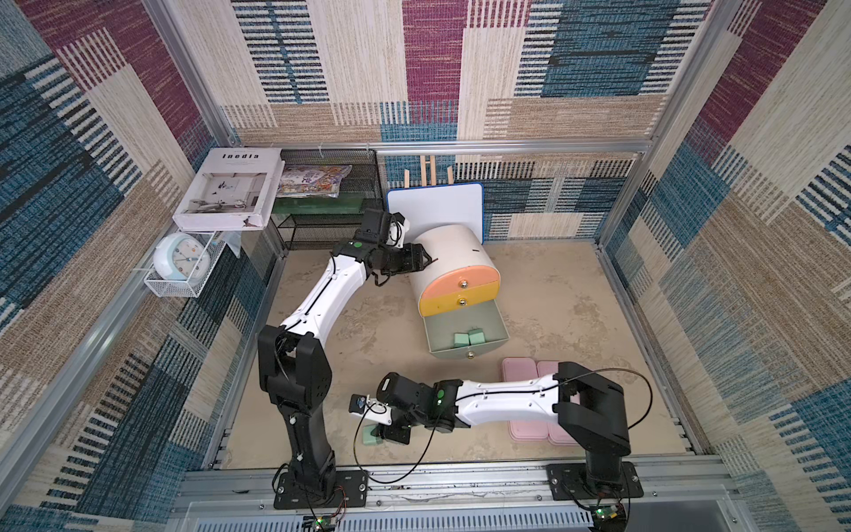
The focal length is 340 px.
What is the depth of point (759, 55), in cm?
66.4
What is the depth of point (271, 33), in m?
0.746
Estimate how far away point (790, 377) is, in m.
0.623
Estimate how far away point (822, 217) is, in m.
0.563
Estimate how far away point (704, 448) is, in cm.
83.4
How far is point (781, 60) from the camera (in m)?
0.623
